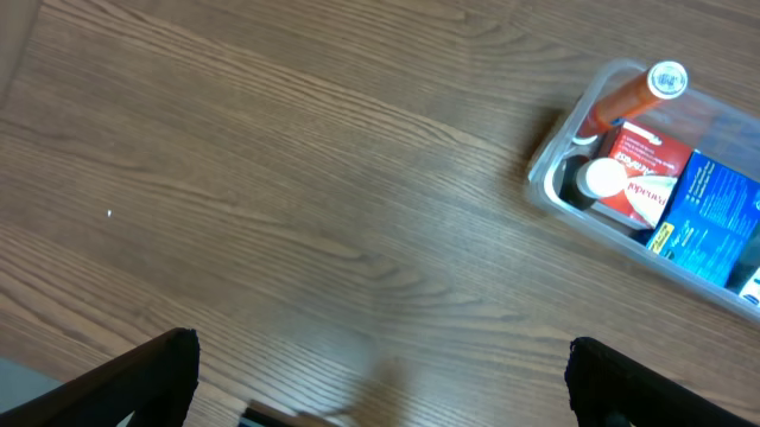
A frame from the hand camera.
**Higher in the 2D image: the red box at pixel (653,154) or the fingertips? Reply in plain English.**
The red box at pixel (653,154) is higher in the 2D image.

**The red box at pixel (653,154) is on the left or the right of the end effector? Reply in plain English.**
Relative to the gripper, the red box at pixel (653,154) is on the right.

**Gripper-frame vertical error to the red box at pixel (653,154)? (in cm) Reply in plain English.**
The TCP, moving up or down in the tool frame to center on the red box at pixel (653,154), needs to go 3.7 cm down.

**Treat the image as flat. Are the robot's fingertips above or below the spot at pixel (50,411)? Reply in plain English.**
In the image, the robot's fingertips are above the spot at pixel (50,411).

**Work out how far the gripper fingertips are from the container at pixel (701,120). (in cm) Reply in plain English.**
The distance from the fingertips to the container at pixel (701,120) is 38.6 cm.

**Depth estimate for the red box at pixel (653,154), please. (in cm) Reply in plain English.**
The red box at pixel (653,154) appears at a camera distance of 36.6 cm.

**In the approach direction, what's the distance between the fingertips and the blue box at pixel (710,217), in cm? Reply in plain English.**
Depth-wise, along the approach, the blue box at pixel (710,217) lies in front of the fingers by 25.1 cm.

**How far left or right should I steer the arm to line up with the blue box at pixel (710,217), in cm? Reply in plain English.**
The sideways correction needed to align the end effector with the blue box at pixel (710,217) is 30.9 cm right.

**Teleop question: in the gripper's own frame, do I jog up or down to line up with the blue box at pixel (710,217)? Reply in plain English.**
To aim directly at the blue box at pixel (710,217), the end effector must shift, in its own frame, down.

